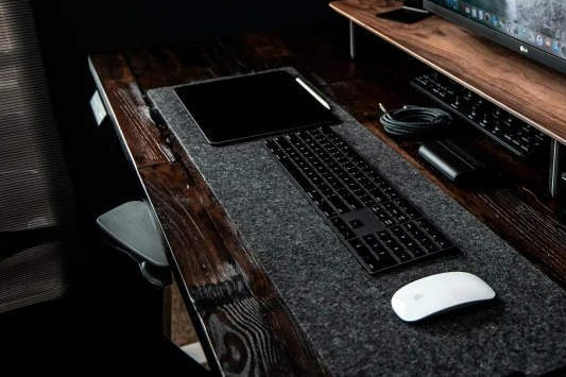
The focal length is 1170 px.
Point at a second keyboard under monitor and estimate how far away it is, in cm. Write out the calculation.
Position in the image: (483, 116)
Edges: (416, 76), (547, 153)
Size in pixels = sqrt((547 - 416)^2 + (153 - 76)^2) = 152 px
Real size ≈ 23.5 cm
Distance from the camera = focal length * real size / size in pixels = 1170 * 23.5 / 152 = 180.9 cm
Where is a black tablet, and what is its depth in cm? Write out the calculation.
Position in the image: (254, 107)
Edges: (186, 107), (328, 105)
Size in pixels = sqrt((328 - 186)^2 + (107 - 105)^2) = 142 px
Real size ≈ 24.1 cm
Distance from the camera = focal length * real size / size in pixels = 1170 * 24.1 / 142 = 198.6 cm
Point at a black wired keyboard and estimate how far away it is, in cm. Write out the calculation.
Position in the image: (357, 202)
Edges: (278, 136), (431, 257)
Size in pixels = sqrt((431 - 278)^2 + (257 - 136)^2) = 195 px
Real size ≈ 26.6 cm
Distance from the camera = focal length * real size / size in pixels = 1170 * 26.6 / 195 = 159.6 cm
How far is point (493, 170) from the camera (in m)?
1.68
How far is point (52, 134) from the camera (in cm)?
172.8
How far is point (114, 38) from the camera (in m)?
2.49
